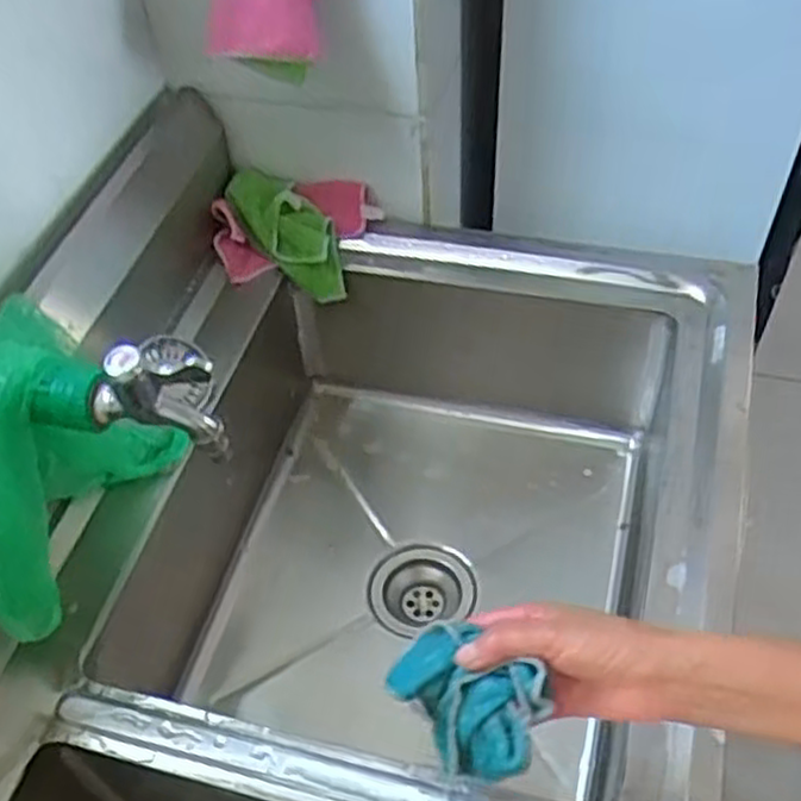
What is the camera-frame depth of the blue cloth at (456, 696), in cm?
50.4
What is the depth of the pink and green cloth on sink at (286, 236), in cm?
84.8
